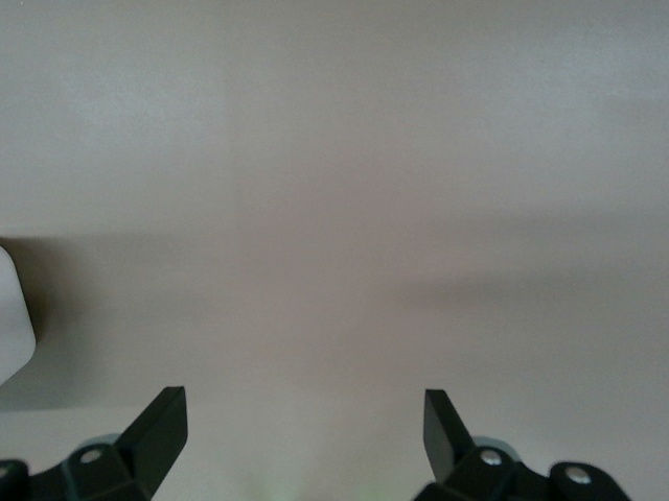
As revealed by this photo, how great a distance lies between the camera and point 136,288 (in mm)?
562

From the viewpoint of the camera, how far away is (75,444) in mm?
634

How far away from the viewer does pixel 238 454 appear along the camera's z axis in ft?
2.084

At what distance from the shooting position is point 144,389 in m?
0.606

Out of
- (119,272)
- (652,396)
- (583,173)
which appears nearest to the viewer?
(583,173)

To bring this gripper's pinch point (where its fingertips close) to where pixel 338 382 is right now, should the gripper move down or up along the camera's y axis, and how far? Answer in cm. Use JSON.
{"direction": "down", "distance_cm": 13.3}

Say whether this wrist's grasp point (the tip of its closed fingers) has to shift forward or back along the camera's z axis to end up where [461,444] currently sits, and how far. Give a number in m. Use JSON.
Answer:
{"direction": "back", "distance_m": 0.050}

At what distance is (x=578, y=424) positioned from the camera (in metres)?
0.613

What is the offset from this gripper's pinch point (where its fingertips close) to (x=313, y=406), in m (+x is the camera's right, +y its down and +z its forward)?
(-0.026, 0.174, 0.446)

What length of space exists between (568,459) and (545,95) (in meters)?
0.549

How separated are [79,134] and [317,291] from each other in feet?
1.199

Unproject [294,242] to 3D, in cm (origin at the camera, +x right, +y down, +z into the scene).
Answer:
(-5.7, -1.3, 54.2)

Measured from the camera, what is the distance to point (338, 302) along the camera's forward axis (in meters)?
0.564

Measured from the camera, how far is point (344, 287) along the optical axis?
0.558 metres

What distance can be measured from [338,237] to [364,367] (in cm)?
20.0

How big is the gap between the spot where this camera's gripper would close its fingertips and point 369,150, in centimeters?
39.7

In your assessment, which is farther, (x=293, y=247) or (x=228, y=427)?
(x=228, y=427)

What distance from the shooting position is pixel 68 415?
0.620 metres

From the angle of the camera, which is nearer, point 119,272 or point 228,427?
point 119,272

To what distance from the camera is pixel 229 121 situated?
19.74 inches

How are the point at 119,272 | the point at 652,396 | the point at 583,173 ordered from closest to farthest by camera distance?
the point at 583,173
the point at 119,272
the point at 652,396

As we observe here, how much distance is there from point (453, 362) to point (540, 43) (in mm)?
431

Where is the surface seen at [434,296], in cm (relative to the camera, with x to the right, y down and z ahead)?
(13.4, 6.2, 56.0)

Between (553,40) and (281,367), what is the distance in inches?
21.76

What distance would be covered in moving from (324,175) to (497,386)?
0.399 meters

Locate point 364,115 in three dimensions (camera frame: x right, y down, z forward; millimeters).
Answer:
(33, -169, 498)
